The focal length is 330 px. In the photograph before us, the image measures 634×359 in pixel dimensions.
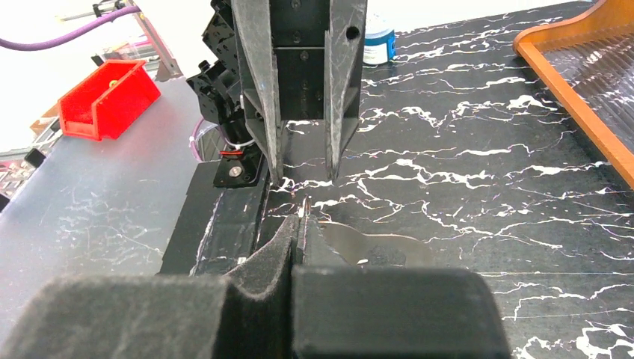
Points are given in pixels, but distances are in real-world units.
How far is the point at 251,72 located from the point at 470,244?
284mm

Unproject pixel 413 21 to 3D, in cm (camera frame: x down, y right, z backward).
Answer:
(-32.2, 19.2, -64.2)

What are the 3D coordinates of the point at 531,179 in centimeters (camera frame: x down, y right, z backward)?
(-0.4, 24.7, -37.0)

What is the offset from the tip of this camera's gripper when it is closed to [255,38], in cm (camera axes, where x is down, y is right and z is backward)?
(-9.5, -2.6, -2.4)

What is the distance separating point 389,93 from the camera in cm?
52.7

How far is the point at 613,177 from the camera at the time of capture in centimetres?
34.8

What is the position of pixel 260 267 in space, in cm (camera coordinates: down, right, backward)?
(2.2, -1.5, -8.5)

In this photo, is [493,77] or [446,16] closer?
[493,77]

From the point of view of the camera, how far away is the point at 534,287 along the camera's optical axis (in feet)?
0.979

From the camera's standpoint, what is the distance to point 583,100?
39.8 centimetres

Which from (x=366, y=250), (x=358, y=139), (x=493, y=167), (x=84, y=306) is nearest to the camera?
(x=84, y=306)

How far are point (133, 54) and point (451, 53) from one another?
766mm

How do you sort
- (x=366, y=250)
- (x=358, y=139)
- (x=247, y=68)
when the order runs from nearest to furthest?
1. (x=247, y=68)
2. (x=366, y=250)
3. (x=358, y=139)

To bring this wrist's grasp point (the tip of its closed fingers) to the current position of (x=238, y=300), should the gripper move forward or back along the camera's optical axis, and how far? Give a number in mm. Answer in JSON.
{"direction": "back", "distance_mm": 107}

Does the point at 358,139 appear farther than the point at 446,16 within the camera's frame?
No

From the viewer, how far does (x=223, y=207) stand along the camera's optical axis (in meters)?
0.454

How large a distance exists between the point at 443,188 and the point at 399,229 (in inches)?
3.09

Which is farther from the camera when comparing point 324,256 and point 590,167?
point 590,167

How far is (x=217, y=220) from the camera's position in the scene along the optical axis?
0.442 metres

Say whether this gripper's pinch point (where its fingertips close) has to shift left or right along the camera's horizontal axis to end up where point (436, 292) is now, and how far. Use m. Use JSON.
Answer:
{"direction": "right", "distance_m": 0.020}

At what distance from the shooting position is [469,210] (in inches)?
14.31

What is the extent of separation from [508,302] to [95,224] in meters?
0.555

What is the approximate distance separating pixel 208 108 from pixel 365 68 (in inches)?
11.76

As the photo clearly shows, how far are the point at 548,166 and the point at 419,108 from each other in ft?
0.613

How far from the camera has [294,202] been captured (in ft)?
1.409

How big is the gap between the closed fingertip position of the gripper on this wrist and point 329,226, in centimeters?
24.6

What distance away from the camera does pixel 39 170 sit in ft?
2.064
